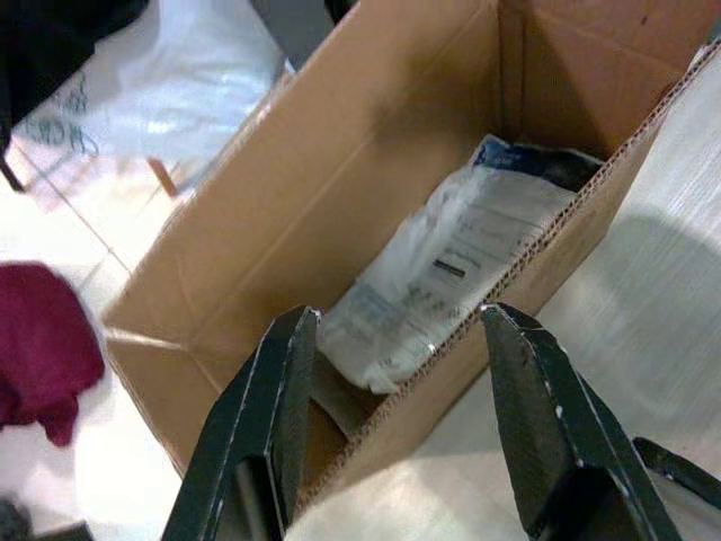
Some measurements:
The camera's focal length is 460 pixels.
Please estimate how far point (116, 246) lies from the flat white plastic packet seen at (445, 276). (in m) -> 0.745 meters
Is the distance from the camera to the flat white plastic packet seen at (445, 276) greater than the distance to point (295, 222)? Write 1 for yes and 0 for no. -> 1
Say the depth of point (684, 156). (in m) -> 0.628 meters
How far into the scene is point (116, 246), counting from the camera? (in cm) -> 94.6 centimeters
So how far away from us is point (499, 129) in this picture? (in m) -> 0.578 meters
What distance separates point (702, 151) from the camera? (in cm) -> 62.3 centimeters
